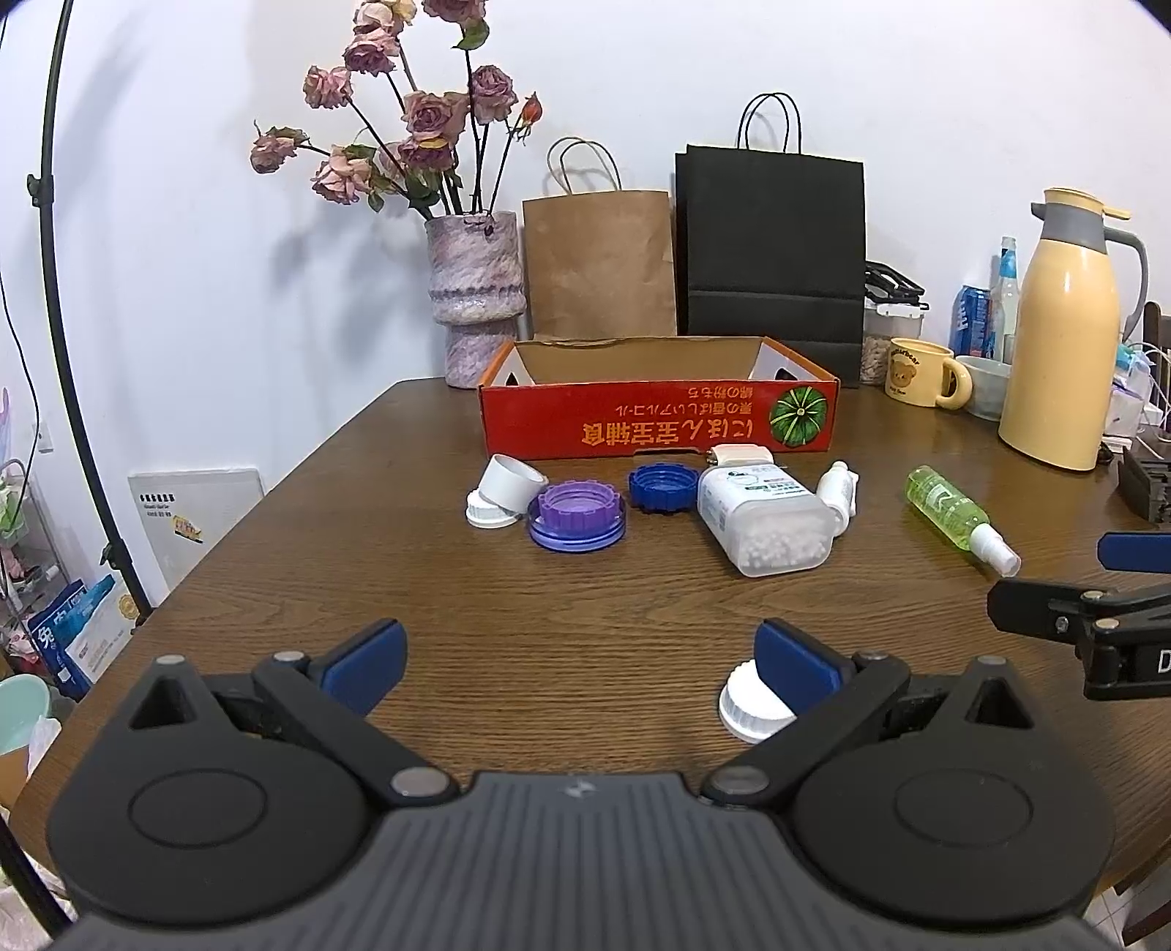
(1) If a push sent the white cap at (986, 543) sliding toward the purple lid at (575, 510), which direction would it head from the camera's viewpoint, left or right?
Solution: left
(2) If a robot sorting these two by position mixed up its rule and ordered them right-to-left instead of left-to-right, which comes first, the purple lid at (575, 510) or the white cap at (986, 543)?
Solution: the white cap
